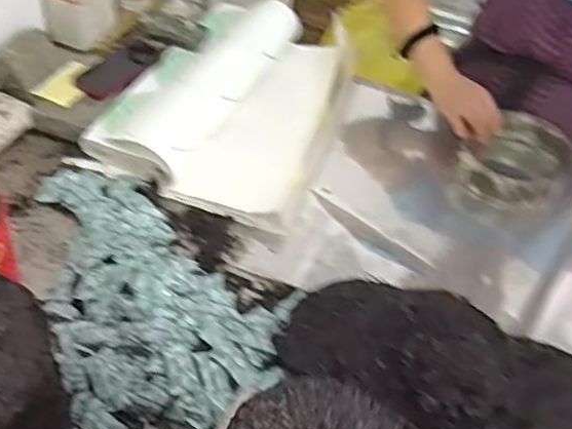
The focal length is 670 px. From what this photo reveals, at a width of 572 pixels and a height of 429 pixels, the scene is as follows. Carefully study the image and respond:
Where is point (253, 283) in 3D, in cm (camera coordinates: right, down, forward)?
(-4.8, 9.9, 95.9)

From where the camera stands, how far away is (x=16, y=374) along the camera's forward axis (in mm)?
598

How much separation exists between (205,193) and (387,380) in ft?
1.378

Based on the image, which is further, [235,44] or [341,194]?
[235,44]

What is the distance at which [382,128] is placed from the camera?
134.7 cm

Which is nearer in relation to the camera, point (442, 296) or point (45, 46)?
point (442, 296)

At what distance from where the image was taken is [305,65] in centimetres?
122.9

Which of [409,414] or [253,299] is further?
[253,299]

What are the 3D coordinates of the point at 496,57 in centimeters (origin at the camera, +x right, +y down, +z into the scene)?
(36.8, -27.4, 127.1)

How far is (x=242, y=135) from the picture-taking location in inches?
43.86

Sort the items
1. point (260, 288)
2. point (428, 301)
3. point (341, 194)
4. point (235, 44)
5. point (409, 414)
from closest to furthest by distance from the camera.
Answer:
point (409, 414) < point (428, 301) < point (260, 288) < point (341, 194) < point (235, 44)

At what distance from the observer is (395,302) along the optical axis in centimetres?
84.6

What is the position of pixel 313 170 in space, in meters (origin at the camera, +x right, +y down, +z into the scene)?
(0.043, -0.070, 1.128)

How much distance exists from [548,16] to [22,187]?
861 mm

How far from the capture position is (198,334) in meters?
0.834

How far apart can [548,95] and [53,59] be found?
2.761ft

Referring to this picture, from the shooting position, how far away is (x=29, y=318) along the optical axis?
0.632 metres

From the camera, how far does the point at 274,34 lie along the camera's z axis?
129.2 centimetres

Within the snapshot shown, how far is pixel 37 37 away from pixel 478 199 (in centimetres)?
79.3

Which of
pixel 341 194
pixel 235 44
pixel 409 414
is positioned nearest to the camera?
pixel 409 414

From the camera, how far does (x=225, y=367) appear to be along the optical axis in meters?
0.816

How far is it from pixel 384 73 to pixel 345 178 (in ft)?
1.952

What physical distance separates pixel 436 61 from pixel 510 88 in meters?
0.168
